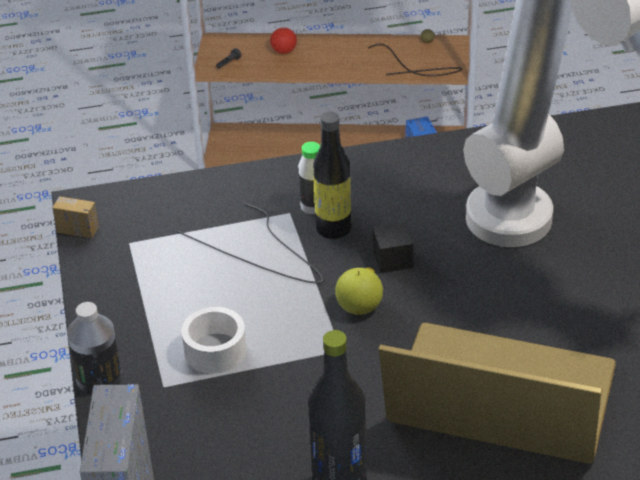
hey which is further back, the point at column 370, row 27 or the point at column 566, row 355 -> The point at column 370, row 27.
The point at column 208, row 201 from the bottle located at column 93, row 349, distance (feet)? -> 1.6 ft.
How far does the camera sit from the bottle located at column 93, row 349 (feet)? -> 7.1 ft.
